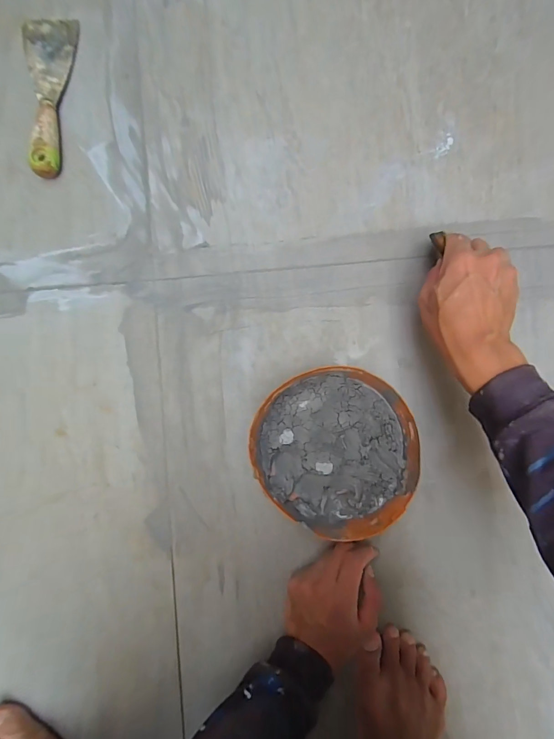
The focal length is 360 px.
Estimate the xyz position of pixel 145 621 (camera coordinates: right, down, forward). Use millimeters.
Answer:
(-156, 298, 427)

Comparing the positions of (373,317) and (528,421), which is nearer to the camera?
(528,421)

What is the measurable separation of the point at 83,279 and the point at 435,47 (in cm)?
52.3

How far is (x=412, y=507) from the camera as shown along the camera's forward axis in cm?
42.9

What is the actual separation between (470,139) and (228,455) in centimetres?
48.3

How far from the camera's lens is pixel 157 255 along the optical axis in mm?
442

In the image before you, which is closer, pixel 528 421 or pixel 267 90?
pixel 528 421

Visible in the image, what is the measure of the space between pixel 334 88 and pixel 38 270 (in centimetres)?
42.9

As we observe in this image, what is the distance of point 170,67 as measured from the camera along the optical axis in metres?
0.450

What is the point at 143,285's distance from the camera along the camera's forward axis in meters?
0.440

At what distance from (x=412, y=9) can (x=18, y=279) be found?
0.591 meters

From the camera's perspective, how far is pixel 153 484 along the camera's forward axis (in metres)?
0.432

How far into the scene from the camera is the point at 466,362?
32.0 centimetres

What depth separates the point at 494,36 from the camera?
45.0 cm

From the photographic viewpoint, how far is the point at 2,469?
1.417 feet

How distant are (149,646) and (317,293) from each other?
46.4 centimetres

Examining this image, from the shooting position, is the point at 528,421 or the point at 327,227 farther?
the point at 327,227

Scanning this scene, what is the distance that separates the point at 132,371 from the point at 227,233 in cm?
20.4

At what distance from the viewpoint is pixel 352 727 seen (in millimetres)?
408

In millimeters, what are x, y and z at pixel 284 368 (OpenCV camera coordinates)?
(10, -1, 436)

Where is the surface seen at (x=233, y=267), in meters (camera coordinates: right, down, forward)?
(-0.054, -0.125, 0.440)
